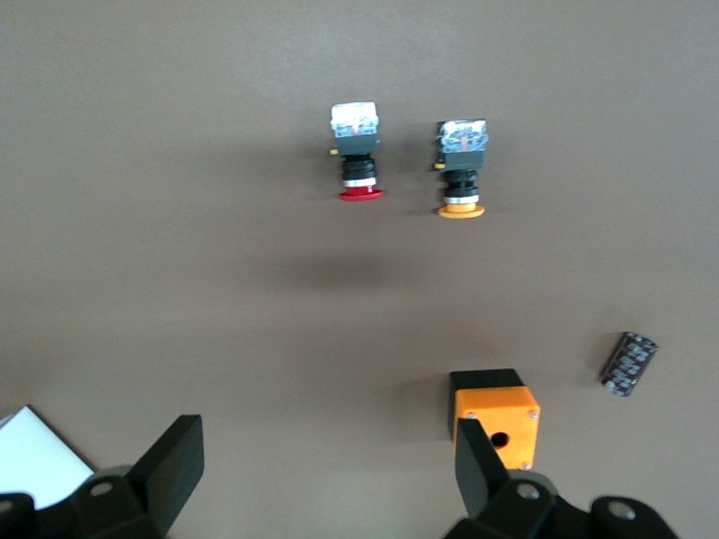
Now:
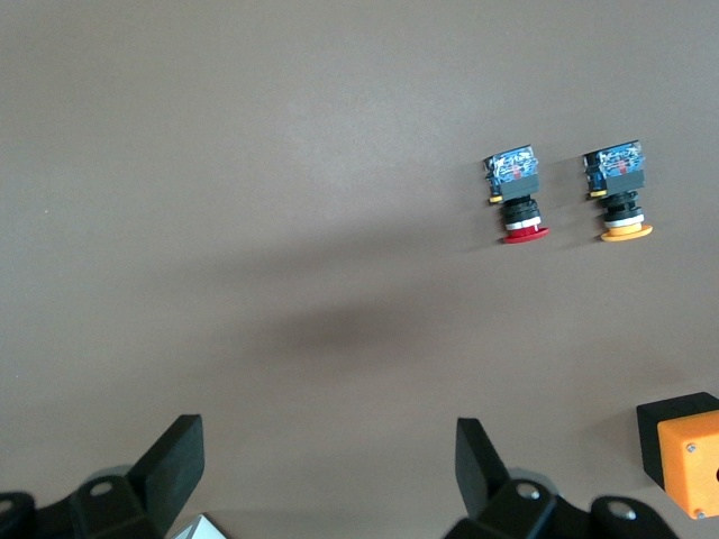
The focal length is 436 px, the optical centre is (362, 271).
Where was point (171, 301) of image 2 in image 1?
out of view
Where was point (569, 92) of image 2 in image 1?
[432, 51]
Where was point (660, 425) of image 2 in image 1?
[458, 392]
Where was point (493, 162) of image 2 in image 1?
[332, 112]
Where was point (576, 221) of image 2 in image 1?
[420, 189]
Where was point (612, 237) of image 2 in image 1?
[447, 213]
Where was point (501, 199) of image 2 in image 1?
[337, 153]
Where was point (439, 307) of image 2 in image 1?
[273, 249]
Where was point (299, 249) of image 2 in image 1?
[132, 165]
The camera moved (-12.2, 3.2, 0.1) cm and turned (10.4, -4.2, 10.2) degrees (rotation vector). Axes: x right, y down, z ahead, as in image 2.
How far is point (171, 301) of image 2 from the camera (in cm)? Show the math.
Same point in image 1: out of view, so can't triangulate
Depth by eye ≈ 40.7 cm
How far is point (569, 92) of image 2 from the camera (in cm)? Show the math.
Same point in image 1: (432, 51)
Lens distortion: small
Without the rotation = (432, 51) rotated by (-10.4, 4.2, -10.2) degrees = (428, 130)
Shift in x = 428 − 569 = -141 px
Pixels from centre = 428 − 362 = 66 px
Depth = (focal length × move right − pixels from centre × move ahead) / shift = (436 × (-12.2) − 66 × 0.1) / (-141) = (-5319.2 − 6.6) / (-141) = -5325.8 / (-141) = 37.8 cm
